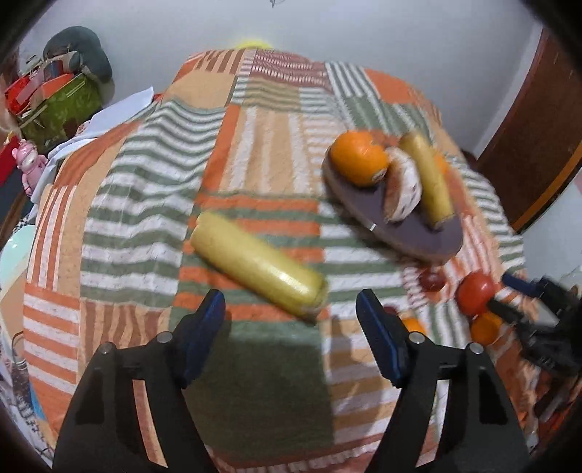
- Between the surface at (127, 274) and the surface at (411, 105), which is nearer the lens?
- the surface at (127, 274)
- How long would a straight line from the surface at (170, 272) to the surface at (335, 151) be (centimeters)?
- 18.9 centimeters
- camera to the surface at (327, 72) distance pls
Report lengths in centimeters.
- 43.1 centimeters
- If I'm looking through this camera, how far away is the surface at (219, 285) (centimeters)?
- 16.1 centimeters
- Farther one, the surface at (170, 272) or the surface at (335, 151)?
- the surface at (335, 151)
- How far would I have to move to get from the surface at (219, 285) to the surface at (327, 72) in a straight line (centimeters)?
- 52.4 centimeters
